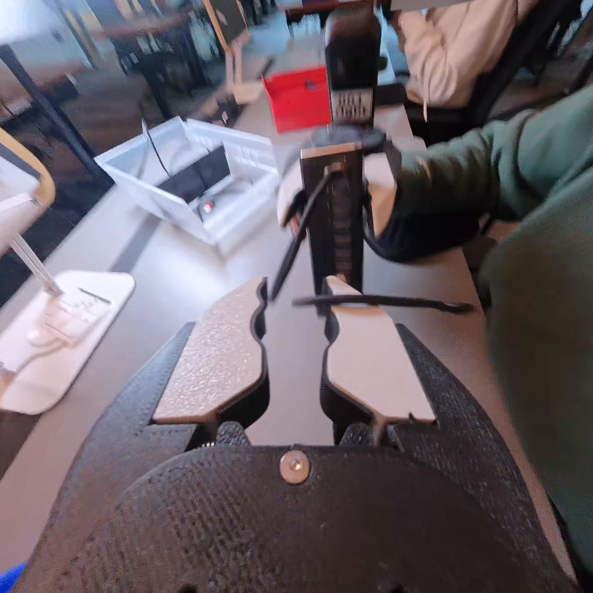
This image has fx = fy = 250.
Pick the nearer of the spot at [528, 308] and the spot at [126, 139].
the spot at [528, 308]

Report the depth value at the spot at [442, 571]. Round it.
4 centimetres

Find the distance between the spot at [132, 86] and the camera. Round it.
369 centimetres

Check if the spot at [64, 267] is closer to camera than the spot at [356, 24].
nope

